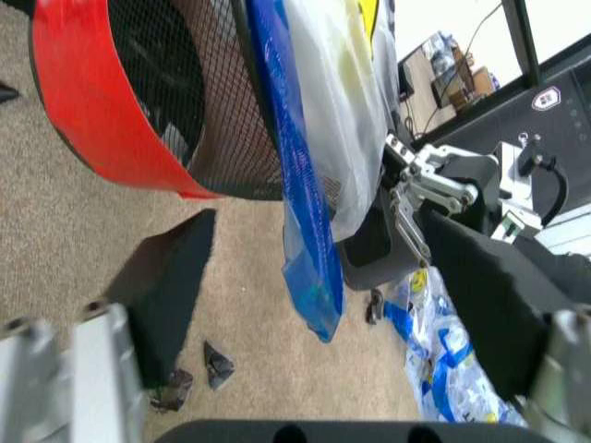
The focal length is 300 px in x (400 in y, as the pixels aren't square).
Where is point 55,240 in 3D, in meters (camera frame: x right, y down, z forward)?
(-0.307, 0.014, 0.382)

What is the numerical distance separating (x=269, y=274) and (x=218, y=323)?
6.00 inches

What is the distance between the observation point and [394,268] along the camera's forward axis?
78.9 centimetres

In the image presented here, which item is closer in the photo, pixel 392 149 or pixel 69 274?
pixel 392 149

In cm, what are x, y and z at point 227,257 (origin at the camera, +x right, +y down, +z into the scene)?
(-12.9, 4.6, 58.4)

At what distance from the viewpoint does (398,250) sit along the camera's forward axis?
765mm

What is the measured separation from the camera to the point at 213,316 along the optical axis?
52.8 centimetres

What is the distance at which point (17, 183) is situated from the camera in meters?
0.370

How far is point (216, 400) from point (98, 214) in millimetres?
281

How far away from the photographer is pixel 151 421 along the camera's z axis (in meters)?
0.414

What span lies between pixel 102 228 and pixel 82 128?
225mm

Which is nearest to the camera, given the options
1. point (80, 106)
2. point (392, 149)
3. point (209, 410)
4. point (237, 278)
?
point (80, 106)

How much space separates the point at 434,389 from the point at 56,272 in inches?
43.17

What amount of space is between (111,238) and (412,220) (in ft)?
1.332

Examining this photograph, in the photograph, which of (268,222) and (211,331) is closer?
(211,331)

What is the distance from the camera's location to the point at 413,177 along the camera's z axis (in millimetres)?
251

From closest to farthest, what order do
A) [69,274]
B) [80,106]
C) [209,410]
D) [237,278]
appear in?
[80,106], [69,274], [209,410], [237,278]

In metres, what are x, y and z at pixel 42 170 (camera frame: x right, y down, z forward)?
(-0.332, -0.055, 0.392)

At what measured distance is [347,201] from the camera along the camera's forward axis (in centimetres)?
19.2

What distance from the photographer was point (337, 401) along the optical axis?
2.310 feet

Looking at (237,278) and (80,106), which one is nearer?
(80,106)

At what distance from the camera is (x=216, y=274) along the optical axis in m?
0.555

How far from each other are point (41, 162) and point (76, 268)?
11.5 centimetres
